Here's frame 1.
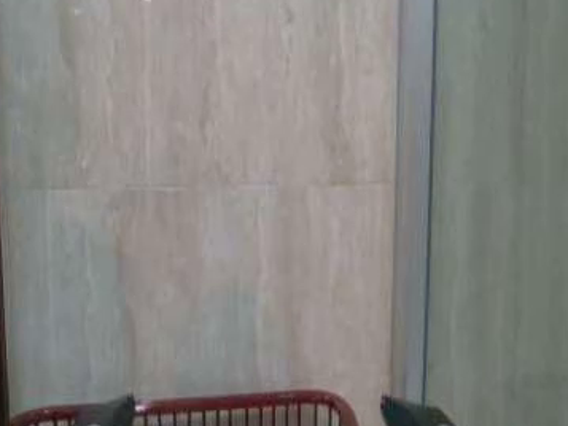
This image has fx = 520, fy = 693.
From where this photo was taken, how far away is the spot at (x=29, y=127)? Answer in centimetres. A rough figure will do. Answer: 56
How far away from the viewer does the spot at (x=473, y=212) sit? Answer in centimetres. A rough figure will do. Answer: 66
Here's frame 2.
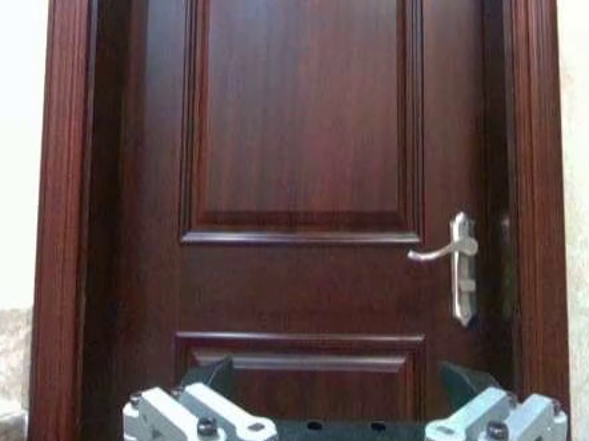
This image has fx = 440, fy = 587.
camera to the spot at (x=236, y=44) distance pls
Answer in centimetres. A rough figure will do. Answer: 80
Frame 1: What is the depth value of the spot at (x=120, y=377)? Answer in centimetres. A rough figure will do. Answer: 60
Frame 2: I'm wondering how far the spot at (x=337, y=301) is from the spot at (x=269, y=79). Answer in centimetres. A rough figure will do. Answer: 32
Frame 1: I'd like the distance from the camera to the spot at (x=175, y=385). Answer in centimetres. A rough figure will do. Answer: 61
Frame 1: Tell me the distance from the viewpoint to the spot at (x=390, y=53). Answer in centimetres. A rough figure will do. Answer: 63
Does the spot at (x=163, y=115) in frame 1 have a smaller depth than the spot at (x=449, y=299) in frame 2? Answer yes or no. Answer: Yes.
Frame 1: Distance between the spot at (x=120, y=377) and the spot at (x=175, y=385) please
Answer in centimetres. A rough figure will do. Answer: 7
